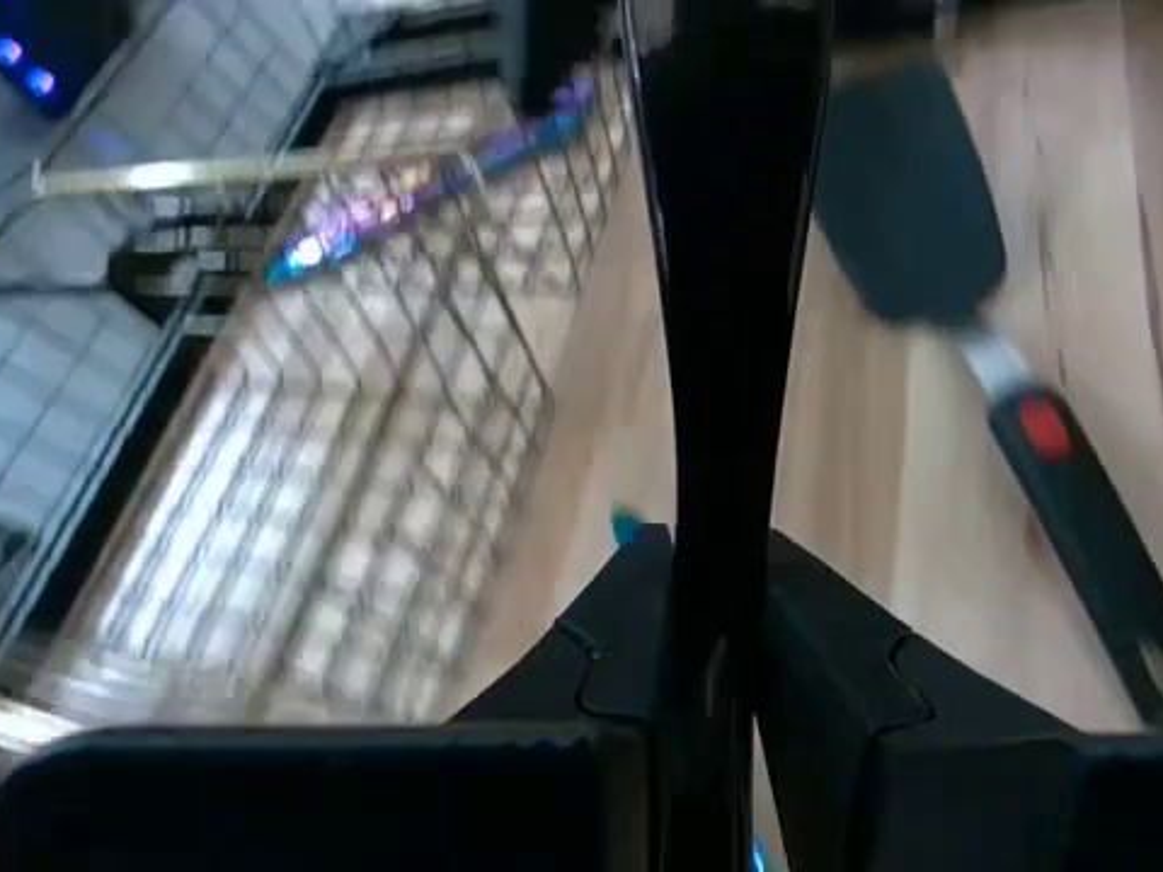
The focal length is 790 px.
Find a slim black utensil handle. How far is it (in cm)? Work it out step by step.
Position in the image: (1093, 534)
Edges: (1071, 578), (1142, 542)
Apparent size = sqrt((1142 - 1071)**2 + (578 - 542)**2) = 80 px
Physical size ~ 2.4 cm
Depth = focal length * physical size / apparent size = 790 * 2.4 / 80 = 23.7 cm
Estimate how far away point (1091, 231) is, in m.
0.339
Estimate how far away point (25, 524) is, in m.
0.432
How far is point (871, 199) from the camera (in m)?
0.350
